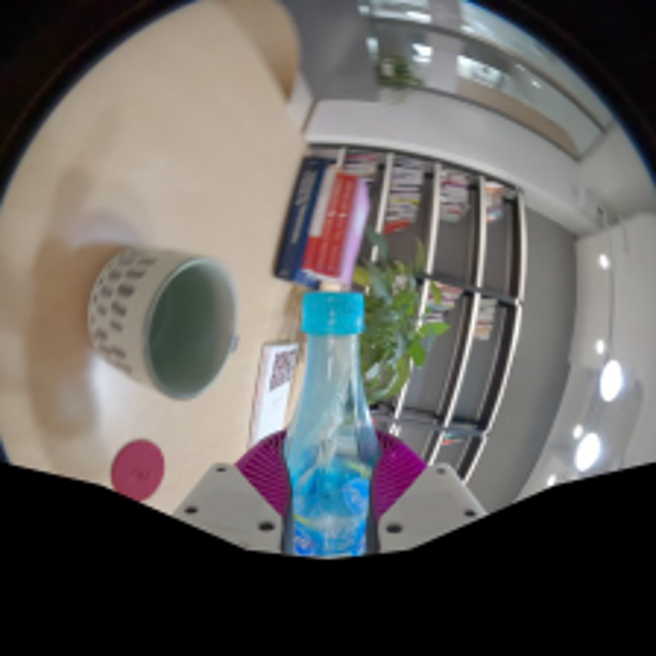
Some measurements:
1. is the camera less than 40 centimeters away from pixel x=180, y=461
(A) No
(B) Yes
(B)
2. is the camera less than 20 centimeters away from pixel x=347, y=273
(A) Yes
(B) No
(B)
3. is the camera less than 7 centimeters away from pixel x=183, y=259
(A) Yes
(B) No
(B)
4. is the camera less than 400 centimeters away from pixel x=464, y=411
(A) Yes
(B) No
(A)
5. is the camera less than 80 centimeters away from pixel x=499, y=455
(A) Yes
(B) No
(B)
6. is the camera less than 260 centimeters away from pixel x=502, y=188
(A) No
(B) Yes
(B)
